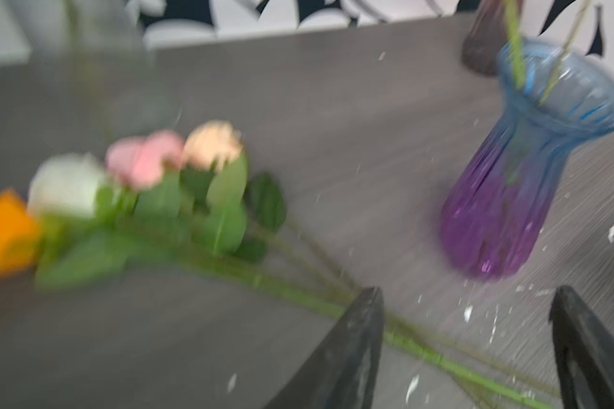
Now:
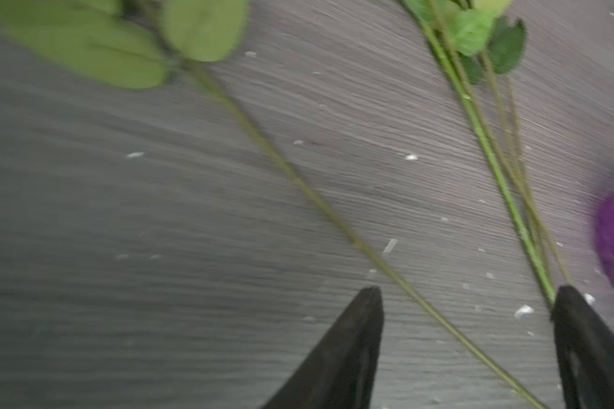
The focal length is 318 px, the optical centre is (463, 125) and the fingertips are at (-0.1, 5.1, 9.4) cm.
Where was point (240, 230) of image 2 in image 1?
out of view
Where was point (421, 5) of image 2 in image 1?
[163, 250]
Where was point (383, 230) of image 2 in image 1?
out of view
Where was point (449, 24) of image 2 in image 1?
[201, 240]
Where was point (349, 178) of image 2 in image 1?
out of view
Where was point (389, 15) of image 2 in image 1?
[140, 284]
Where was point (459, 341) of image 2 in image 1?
out of view
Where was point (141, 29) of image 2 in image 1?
out of view
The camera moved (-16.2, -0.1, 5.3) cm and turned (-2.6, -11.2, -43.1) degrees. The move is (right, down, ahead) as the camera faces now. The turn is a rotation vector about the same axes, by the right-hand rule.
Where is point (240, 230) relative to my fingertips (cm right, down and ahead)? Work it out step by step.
In image 1: out of view, so can't triangulate
Depth by eye ≈ 16.1 cm
Right of the camera ≈ -11.4 cm
Down from the camera ≈ 5.0 cm
From the fingertips = (right, down, depth) - fingertips = (-11.4, 5.0, 16.1) - (-0.1, 5.1, 9.4) = (-11.3, -0.1, 6.7) cm
If I closed now, would that point be between the fingertips? no
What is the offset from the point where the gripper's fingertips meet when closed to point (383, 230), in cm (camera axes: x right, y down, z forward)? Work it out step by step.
In image 1: out of view, so can't triangulate
Depth by eye ≈ 20.1 cm
Right of the camera ≈ -5.1 cm
Down from the camera ≈ 6.2 cm
From the fingertips = (right, down, depth) - fingertips = (-5.1, 6.2, 20.1) - (-0.1, 5.1, 9.4) = (-5.0, 1.1, 10.7) cm
If I closed now, would that point be between the fingertips? no
